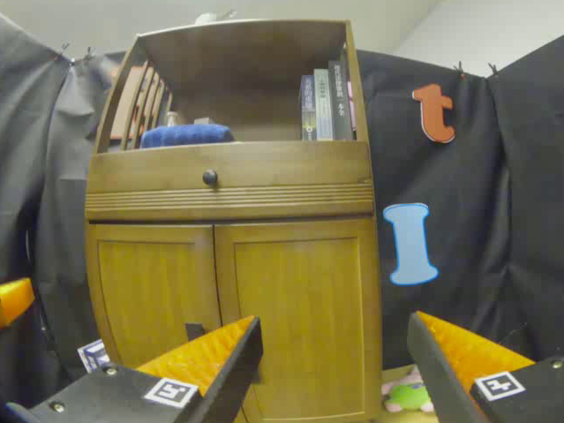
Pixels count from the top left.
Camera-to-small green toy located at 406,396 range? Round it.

Around 16 in

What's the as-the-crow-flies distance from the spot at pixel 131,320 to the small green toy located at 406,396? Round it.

Around 20 in

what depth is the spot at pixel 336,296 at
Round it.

Around 14 in

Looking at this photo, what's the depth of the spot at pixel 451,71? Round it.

Around 29 in

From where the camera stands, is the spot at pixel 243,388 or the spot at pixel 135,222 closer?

The spot at pixel 243,388

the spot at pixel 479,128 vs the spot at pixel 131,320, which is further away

The spot at pixel 479,128

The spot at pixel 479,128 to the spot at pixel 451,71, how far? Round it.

Around 11 in

